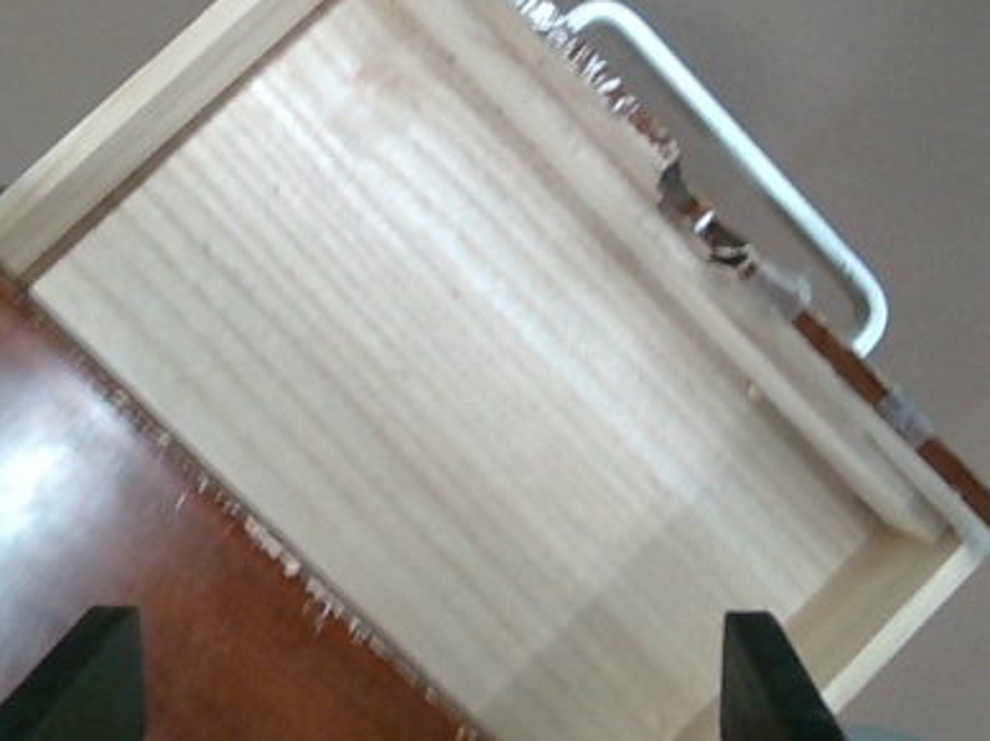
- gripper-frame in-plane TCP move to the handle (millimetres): right by 117 and up by 81
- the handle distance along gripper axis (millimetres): 208
